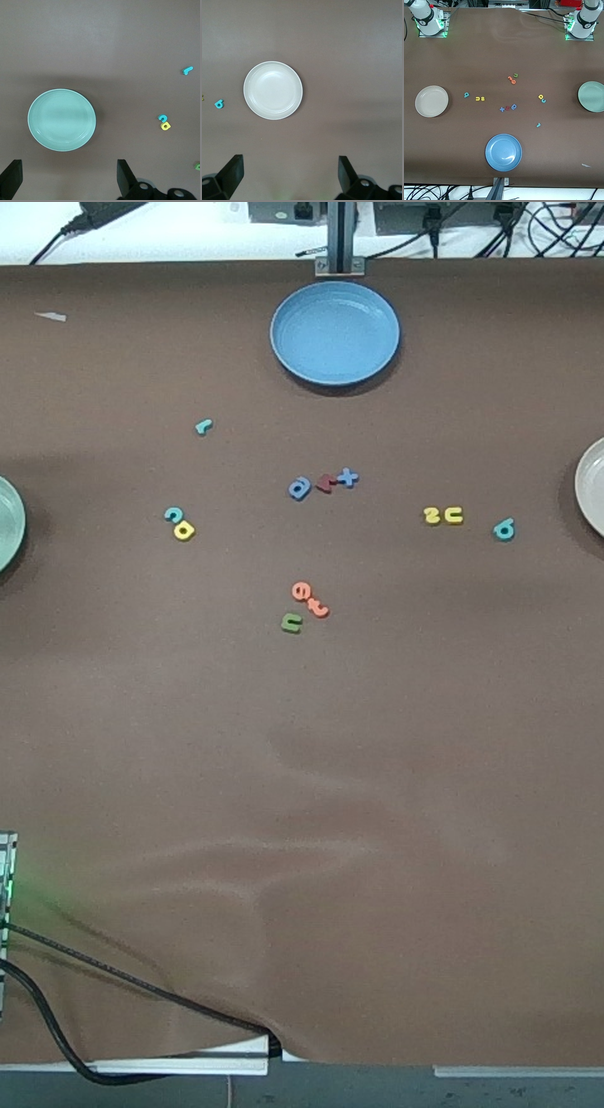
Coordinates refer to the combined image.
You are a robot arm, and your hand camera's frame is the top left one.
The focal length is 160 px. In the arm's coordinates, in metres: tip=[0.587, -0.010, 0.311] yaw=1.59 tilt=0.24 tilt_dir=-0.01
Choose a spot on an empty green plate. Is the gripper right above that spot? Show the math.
Empty green plate: at (62, 119)
Spot straight below the gripper: (77, 88)
Offset right in the picture ~ -0.047 m
Offset up in the picture ~ -0.095 m
Picture right, in the arm's axes = (cos(yaw), sin(yaw)) = (cos(1.59), sin(1.59)) = (-0.019, 1.000)
Picture up, in the arm's axes = (-sin(yaw), cos(yaw)) = (-1.000, -0.019)
Move = offset right * picture right + offset up * picture up = -0.047 * (-0.019, 1.000) + (-0.095) * (-1.000, -0.019) = (0.096, -0.045) m
Goal = tip + move = (0.587, -0.010) + (0.096, -0.045) = (0.683, -0.055) m
Distance to move = sqrt(0.096**2 + (-0.045)**2) = 0.106 m
Lined up (within 0.02 m)? 0.106 >= 0.02, so no
